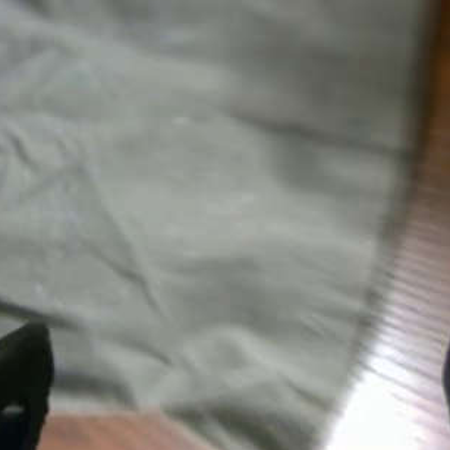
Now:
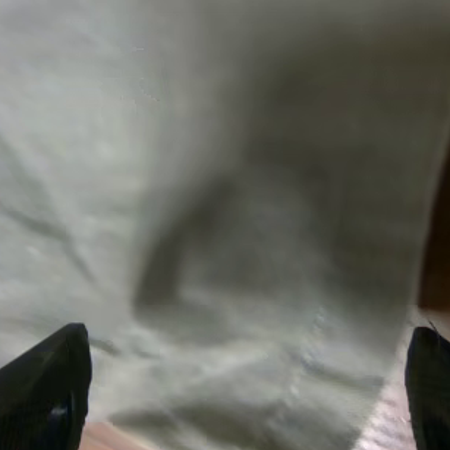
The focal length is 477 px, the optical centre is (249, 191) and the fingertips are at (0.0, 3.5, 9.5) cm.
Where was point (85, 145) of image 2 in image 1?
[161, 226]
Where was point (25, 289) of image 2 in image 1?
[115, 314]
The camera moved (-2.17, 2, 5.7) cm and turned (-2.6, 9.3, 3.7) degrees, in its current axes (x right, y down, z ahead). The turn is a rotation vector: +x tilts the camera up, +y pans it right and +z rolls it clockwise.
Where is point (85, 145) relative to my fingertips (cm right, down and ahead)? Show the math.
In image 1: (161, 226)
Lens distortion: small
Without the rotation = (161, 226) rotated by (2.6, -9.3, -3.7) degrees = (80, 214)
Shift in y = 214 - 145 = 69 px
Pixels from centre = 214 - 191 = 23 px
Depth = (focal length · move down - pixels from centre · move ahead) / shift = (477 · 2 - 23 · 5.7) / 69 = (954 - 131.1) / 69 = 822.9 / 69 = 11.9 cm
Right of the camera = (x - centre x) · depth / focal length = (85 - 249) · 11.9 / 477 = -4.1 cm
Down from the camera = (y - centre y) · depth / focal length = (145 - 191) · 11.9 / 477 = -1.1 cm
From the fingertips = (right, down, depth) - fingertips = (-4.1, -1.1, 11.9) - (0.0, 3.5, 9.5) = (-4.1, -4.6, 2.4) cm
Between the fingers? no
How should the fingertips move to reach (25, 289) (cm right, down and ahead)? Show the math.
In image 1: (115, 314)
Lens distortion: small
Without the rotation = (115, 314) rotated by (2.6, -9.3, -3.7) degrees = (37, 309)
Shift in y = 309 - 289 = 20 px
Pixels from centre = 309 - 191 = 118 px
Depth = (focal length · move down - pixels from centre · move ahead) / shift = (477 · 2 - 118 · 5.7) / 20 = (954 - 672.6) / 20 = 281.4 / 20 = 14.1 cm
Right of the camera = (x - centre x) · depth / focal length = (25 - 249) · 14.1 / 477 = -6.6 cm
Down from the camera = (y - centre y) · depth / focal length = (289 - 191) · 14.1 / 477 = 2.9 cm
From the fingertips = (right, down, depth) - fingertips = (-6.6, 2.9, 14.1) - (0.0, 3.5, 9.5) = (-6.6, -0.6, 4.6) cm
Between the fingers? no
